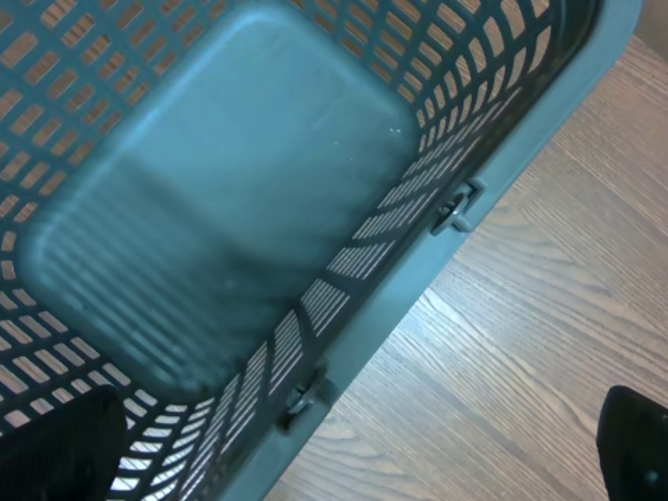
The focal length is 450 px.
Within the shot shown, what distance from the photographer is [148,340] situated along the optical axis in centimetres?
44.0

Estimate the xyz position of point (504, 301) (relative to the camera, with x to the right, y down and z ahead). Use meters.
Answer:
(0.180, 0.053, 0.468)

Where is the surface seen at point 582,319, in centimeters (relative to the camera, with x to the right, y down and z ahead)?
(26.6, 7.4, 47.0)

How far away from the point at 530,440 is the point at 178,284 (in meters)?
0.391

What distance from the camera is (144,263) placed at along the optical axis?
442mm

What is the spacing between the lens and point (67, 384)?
0.354m

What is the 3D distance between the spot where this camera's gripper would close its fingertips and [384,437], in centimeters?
39.3

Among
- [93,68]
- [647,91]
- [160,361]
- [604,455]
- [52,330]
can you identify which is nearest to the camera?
[604,455]

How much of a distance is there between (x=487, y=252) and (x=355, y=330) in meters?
0.327

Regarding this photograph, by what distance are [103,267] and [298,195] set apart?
198 millimetres

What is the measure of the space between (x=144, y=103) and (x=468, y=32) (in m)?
0.301

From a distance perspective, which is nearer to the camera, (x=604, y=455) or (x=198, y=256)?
(x=604, y=455)

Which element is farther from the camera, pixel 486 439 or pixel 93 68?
pixel 486 439

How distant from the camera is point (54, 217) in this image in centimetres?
43.6

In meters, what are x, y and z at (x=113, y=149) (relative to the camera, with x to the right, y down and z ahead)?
(-0.210, -0.096, 0.438)

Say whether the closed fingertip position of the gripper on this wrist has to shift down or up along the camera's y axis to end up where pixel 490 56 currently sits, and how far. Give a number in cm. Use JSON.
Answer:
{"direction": "up", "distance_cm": 15.8}

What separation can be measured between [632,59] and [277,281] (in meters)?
0.467

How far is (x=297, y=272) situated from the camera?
44.7 cm

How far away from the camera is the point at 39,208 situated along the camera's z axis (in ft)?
1.384

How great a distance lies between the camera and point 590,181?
481mm

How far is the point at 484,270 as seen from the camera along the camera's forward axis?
1.539 feet

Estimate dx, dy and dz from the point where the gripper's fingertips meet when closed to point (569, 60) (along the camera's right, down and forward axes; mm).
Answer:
(95, -113, 88)

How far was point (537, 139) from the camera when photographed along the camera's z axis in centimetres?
18.5

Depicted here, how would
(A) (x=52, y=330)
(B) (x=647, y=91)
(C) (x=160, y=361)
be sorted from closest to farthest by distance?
(A) (x=52, y=330), (C) (x=160, y=361), (B) (x=647, y=91)

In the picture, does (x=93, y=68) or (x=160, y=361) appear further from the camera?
(x=160, y=361)

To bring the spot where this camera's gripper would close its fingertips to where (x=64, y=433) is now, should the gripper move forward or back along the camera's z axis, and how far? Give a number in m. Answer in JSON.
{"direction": "back", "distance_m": 0.020}

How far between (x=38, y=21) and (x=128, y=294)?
0.242 metres
